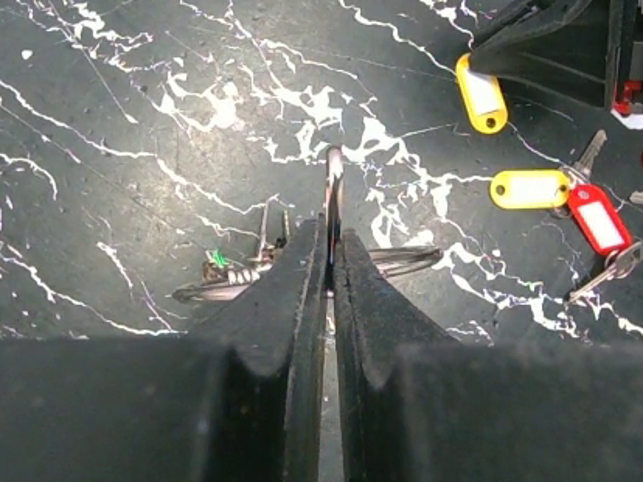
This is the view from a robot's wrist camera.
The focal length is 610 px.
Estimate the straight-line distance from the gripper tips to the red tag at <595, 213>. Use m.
0.249
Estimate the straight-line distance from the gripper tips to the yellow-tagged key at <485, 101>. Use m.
0.217
